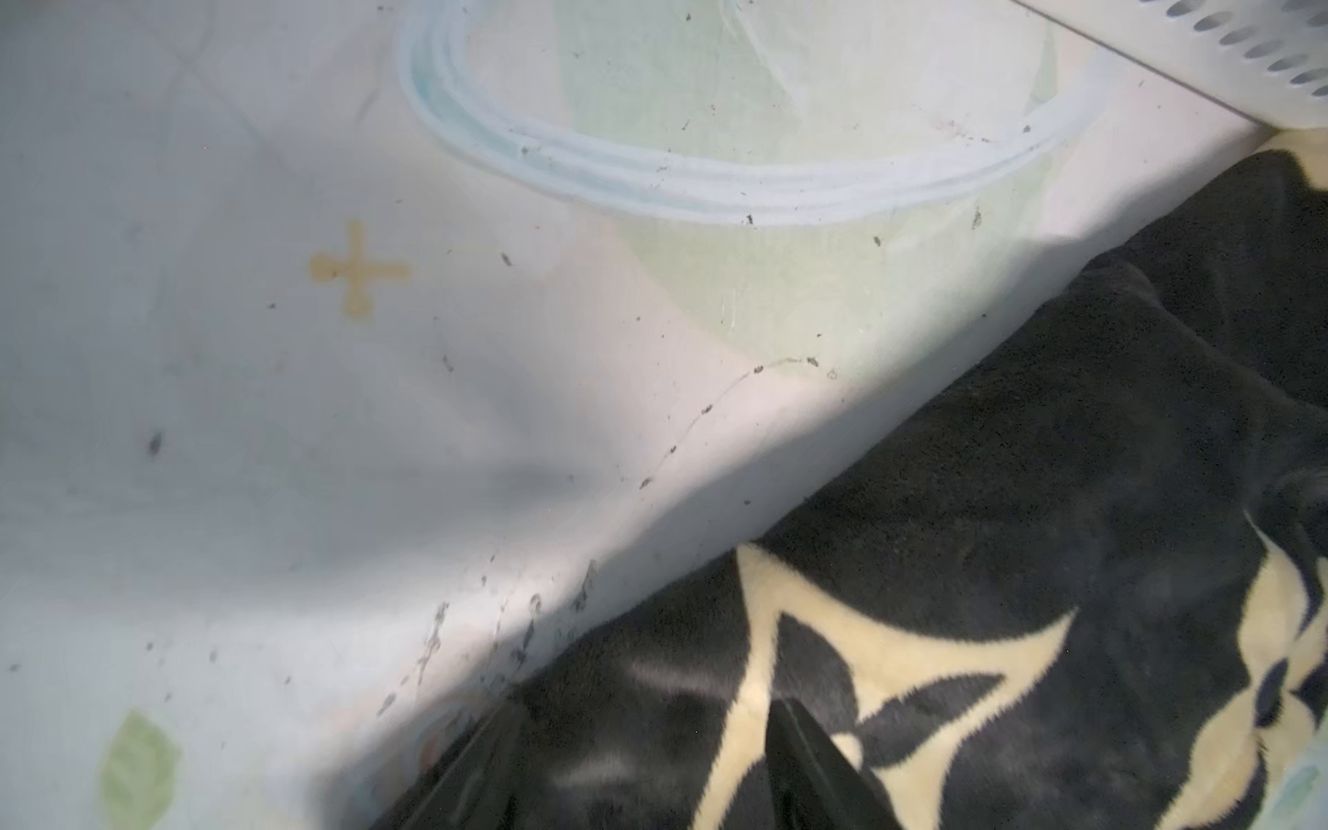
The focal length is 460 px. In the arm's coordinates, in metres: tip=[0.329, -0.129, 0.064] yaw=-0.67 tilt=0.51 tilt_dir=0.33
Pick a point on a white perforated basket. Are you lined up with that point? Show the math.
White perforated basket: pixel (1192, 41)
Where the gripper would land: (605, 591)
Gap right in the image: about 0.221 m
Gap up in the image: about 0.184 m
Image right, in the arm's axes = (cos(yaw), sin(yaw)) = (cos(-0.67), sin(-0.67)) = (0.784, -0.621)
Image up, in the arm's axes = (-sin(yaw), cos(yaw)) = (0.621, 0.784)
Move = gap right * image right + gap up * image up = 0.221 * (0.784, -0.621) + 0.184 * (0.621, 0.784) = (0.288, 0.007) m
New position = tip + move = (0.329, -0.129) + (0.288, 0.007) = (0.617, -0.122) m
Distance to move = sqrt(0.288^2 + 0.007^2) = 0.288 m
Lined up (within 0.02 m)? 0.288 >= 0.02, so no
